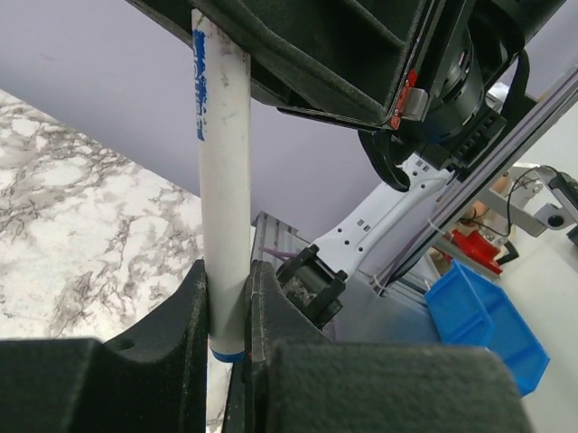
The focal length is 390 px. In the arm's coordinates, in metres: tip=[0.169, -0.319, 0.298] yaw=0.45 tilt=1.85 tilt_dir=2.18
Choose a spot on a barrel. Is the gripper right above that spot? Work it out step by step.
Barrel: at (223, 180)
Spot straight below the gripper: (232, 269)
Offset right in the image ≈ -0.023 m
Offset up in the image ≈ -0.017 m, ignoring height (the point only appears above the landing spot because of the viewpoint)
Image right, in the arm's axes = (cos(yaw), sin(yaw)) = (cos(0.45), sin(0.45)) = (0.900, 0.435)
Image up, in the arm's axes = (-sin(yaw), cos(yaw)) = (-0.435, 0.900)
Move = offset right * image right + offset up * image up = -0.023 * (0.900, 0.435) + (-0.017) * (-0.435, 0.900) = (-0.013, -0.025) m
Goal = tip + move = (0.169, -0.319) + (-0.013, -0.025) = (0.156, -0.344) m
Distance to move = sqrt((-0.013)^2 + (-0.025)^2) = 0.028 m
Lined up (within 0.02 m)? 0.028 >= 0.02, so no
